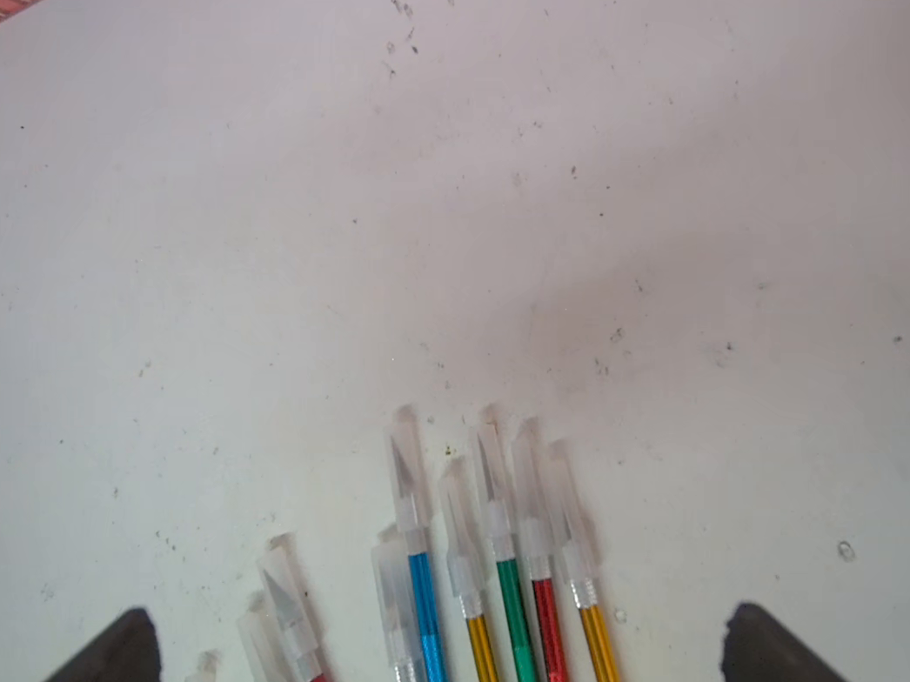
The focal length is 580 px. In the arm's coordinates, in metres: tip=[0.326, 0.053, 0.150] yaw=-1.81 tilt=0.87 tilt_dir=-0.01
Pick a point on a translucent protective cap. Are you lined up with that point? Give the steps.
Translucent protective cap: pixel (465, 562)
Going straight down, the gripper lands at: (545, 594)
Error right in the image ≈ -0.030 m
Error up in the image ≈ 0.010 m
Image right, in the arm's axes = (cos(yaw), sin(yaw)) = (cos(-1.81), sin(-1.81)) = (-0.237, -0.972)
Image up, in the arm's axes = (-sin(yaw), cos(yaw)) = (0.972, -0.237)
Move = error right * image right + error up * image up = -0.030 * (-0.237, -0.972) + 0.010 * (0.972, -0.237) = (0.017, 0.027) m
Goal = tip + move = (0.326, 0.053) + (0.017, 0.027) = (0.343, 0.080) m
Length of the move = sqrt(0.017^2 + 0.027^2) = 0.032 m
Lined up (within 0.02 m)? 0.032 >= 0.02, so no
